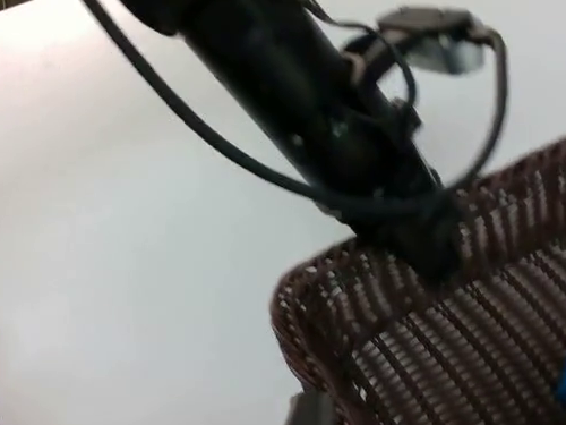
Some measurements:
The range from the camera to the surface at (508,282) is 49.5 cm.
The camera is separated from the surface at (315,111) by 34.5 cm.
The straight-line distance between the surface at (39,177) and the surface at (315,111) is 32.6 cm.
